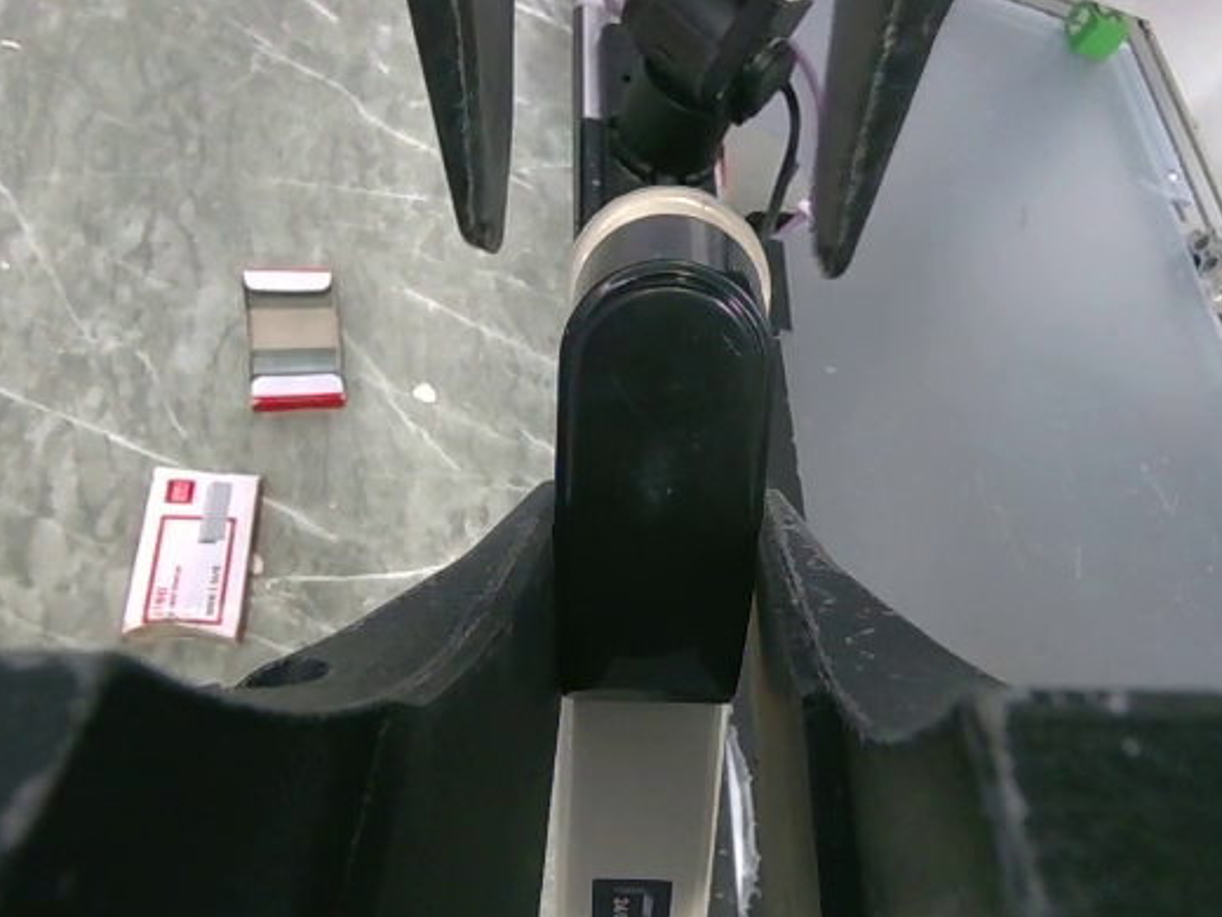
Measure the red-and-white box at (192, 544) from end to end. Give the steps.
Physical size ~ 6.0 cm
Edges: (183, 626), (201, 474)
Apparent size = sqrt((201 - 183)**2 + (626 - 474)**2) = 153 px
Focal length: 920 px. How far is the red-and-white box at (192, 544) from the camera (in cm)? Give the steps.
Distance from the camera = focal length * physical size / apparent size = 920 * 6.0 / 153 = 36.1 cm
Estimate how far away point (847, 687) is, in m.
0.07
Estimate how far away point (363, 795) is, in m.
0.05
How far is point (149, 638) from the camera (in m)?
0.34
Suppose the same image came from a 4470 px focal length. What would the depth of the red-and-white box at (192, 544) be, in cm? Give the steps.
Distance from the camera = focal length * physical size / apparent size = 4470 * 6.0 / 153 = 175.3 cm
